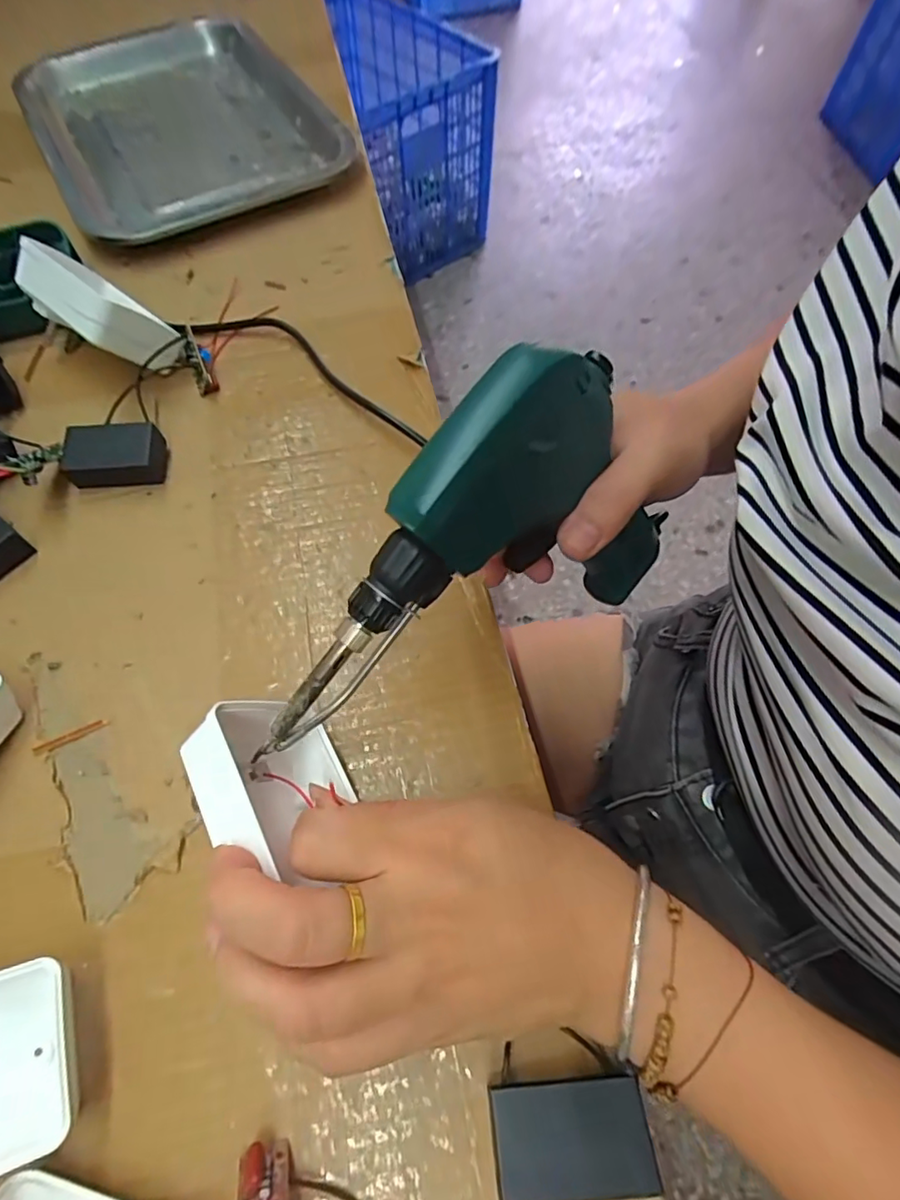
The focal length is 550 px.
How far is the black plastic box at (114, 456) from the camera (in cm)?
30.4
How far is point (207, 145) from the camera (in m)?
0.434
